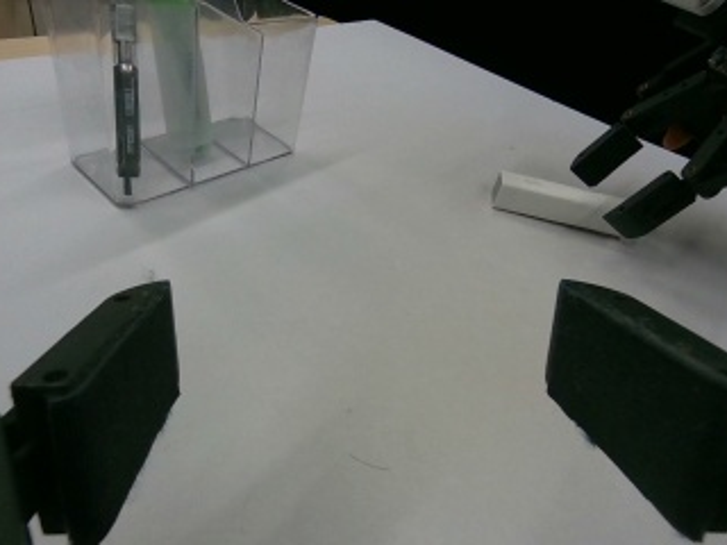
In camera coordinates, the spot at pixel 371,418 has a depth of 19.0 centimetres.
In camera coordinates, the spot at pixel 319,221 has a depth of 27.8 centimetres.
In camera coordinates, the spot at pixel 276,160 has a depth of 31.8 centimetres.
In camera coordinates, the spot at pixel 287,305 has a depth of 22.4 centimetres.
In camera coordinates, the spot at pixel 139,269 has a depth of 21.8 centimetres.
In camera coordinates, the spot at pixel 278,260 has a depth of 24.6 centimetres.
